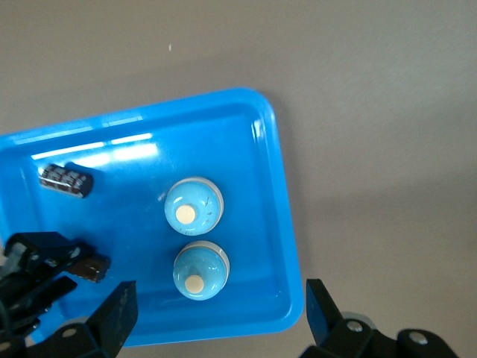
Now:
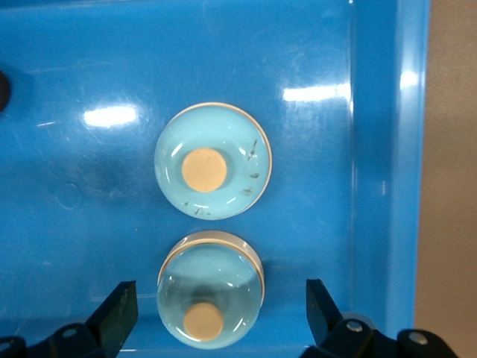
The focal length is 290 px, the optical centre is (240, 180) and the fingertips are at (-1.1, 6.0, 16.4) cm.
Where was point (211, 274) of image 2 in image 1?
[196, 261]
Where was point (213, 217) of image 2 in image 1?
[194, 234]
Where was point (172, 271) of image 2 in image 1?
[178, 261]
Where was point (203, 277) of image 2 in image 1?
[192, 263]
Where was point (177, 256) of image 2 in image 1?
[181, 254]
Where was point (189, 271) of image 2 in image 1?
[186, 260]
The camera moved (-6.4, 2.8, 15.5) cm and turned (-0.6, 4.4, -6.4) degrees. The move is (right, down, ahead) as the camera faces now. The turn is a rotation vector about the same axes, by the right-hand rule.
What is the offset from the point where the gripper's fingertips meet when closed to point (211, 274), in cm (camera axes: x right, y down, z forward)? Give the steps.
In image 1: (196, 261)
Lens distortion: small
With the camera's turn undone = (196, 261) rotated by (0.6, -4.4, 6.4) degrees = (164, 252)
Disparity in x = 164 - 211 = -47 px
Pixels from centre = 164 - 240 = -76 px
Depth = (focal length * move right - pixels from centre * move ahead) / disparity = (290 * (-6.4) - (-76) * 15.5) / (-47) = (-1856 - (-1178)) / (-47) = -678 / (-47) = 14.4 cm
Right of the camera = (x - centre x) * depth / focal length = (211 - 240) * 14.4 / 290 = -1.4 cm
Down from the camera = (y - centre y) * depth / focal length = (274 - 180) * 14.4 / 290 = 4.7 cm
Offset = (right, down, depth) - fingertips = (-1.4, 4.7, 14.4) - (-1.1, 6.0, 16.4) = (-0.3, -1.3, -2.0) cm
Is that point where the fingertips would close? maybe
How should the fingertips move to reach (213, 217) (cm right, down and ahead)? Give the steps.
In image 1: (194, 234)
Lens distortion: small
With the camera's turn undone = (194, 234) rotated by (0.6, -4.4, 6.4) degrees = (165, 225)
Disparity in x = 165 - 213 = -48 px
Pixels from centre = 165 - 240 = -75 px
Depth = (focal length * move right - pixels from centre * move ahead) / disparity = (290 * (-6.4) - (-75) * 15.5) / (-48) = (-1856 - (-1162.5)) / (-48) = -693.5 / (-48) = 14.4 cm
Right of the camera = (x - centre x) * depth / focal length = (213 - 240) * 14.4 / 290 = -1.3 cm
Down from the camera = (y - centre y) * depth / focal length = (217 - 180) * 14.4 / 290 = 1.8 cm
Offset = (right, down, depth) - fingertips = (-1.3, 1.8, 14.4) - (-1.1, 6.0, 16.4) = (-0.2, -4.2, -2.0) cm
Is that point where the fingertips would close? no
